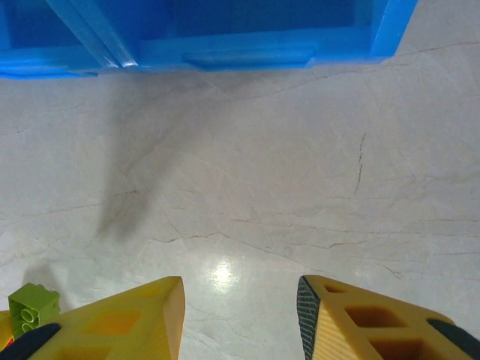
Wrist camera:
Prompt: What's the left-right and up-down distance between where the gripper is pointing and the green brick at (34,306)? Use centimetres. Format: JSON Use signs: + is right and down.
Response: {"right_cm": -17, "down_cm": 12}

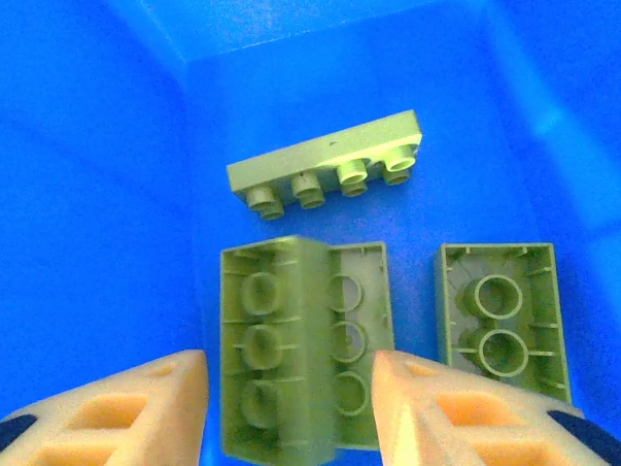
Prompt: What's the left-right and up-down distance between where the gripper is pointing and the flat lime-green plate at (328,165)? Use centimetres. Format: JSON Use signs: + is right and down.
Response: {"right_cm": 1, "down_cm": -3}

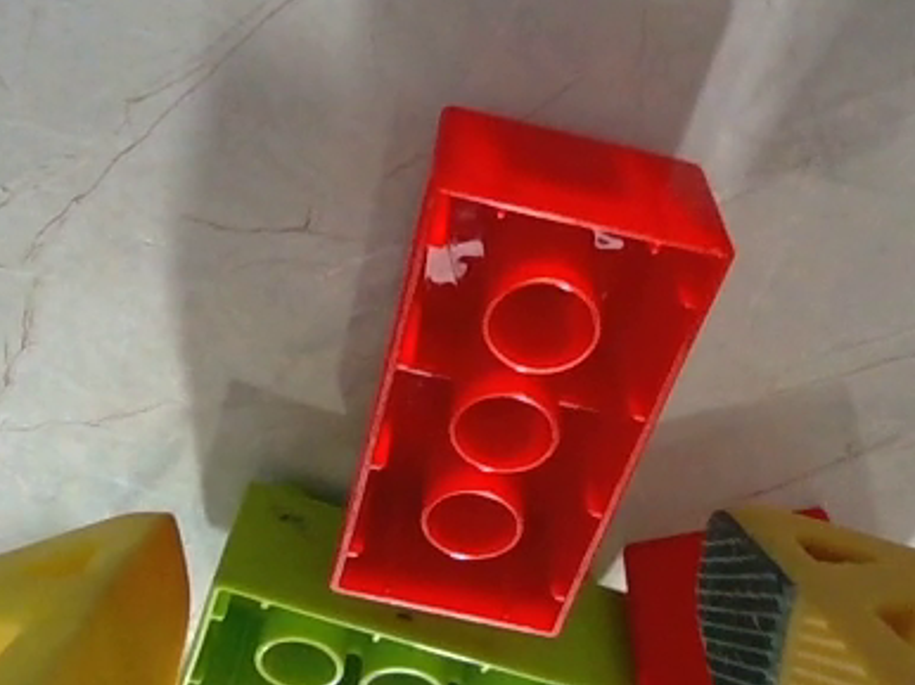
Prompt: What's the left-right and up-down distance between where the gripper is pointing and the green brick at (394,669)? Use centimetres. Format: JSON Positive means right and down.
Response: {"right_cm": -1, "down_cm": 5}

